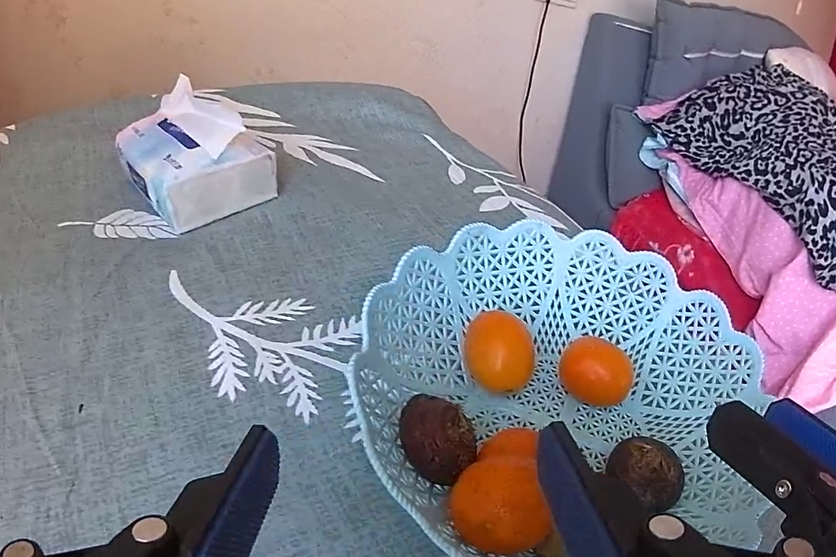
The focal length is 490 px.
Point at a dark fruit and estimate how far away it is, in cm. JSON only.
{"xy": [436, 434], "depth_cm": 18.8}
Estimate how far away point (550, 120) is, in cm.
148.3
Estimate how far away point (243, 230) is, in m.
0.33
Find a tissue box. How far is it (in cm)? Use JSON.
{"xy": [190, 189], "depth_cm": 30.3}
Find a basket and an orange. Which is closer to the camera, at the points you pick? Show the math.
Basket: at (577, 285), depth: about 28.3 cm
Orange: at (498, 349), depth: about 23.5 cm
Depths: 23.5 < 28.3
Closer to the camera: orange
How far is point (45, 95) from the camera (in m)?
0.79
